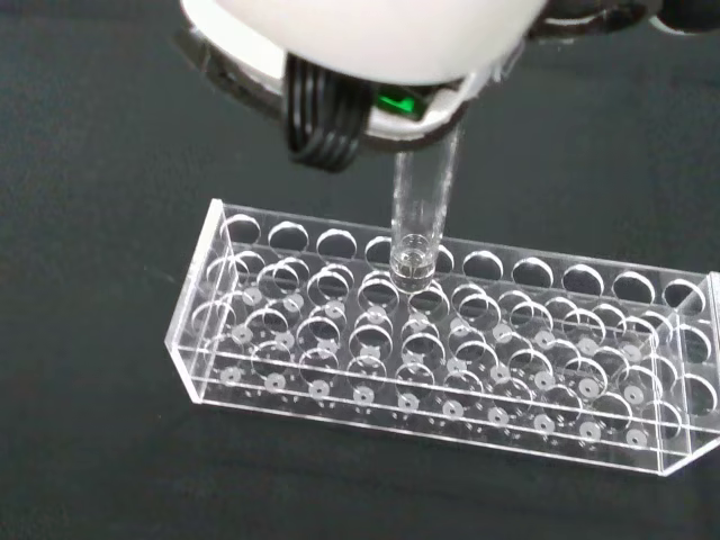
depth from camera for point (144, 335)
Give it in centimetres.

About 37.9 centimetres from the camera.

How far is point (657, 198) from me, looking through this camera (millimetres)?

It's 442 millimetres away.

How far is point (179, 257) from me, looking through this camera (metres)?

Estimated at 0.406 metres.

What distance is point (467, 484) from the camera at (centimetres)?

Maybe 34.7 centimetres.

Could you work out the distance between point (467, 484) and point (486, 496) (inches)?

Just about 0.4 inches.

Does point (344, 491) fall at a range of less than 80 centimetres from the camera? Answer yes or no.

yes

